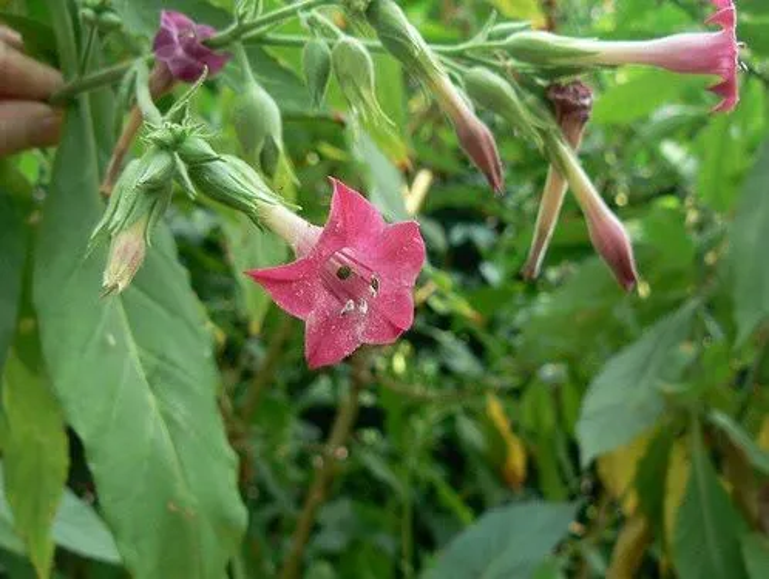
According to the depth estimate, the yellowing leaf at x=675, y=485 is 29 inches from the camera.
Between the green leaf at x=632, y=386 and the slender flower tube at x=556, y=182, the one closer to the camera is the slender flower tube.
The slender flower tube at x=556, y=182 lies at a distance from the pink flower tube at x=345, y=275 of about 3 inches.
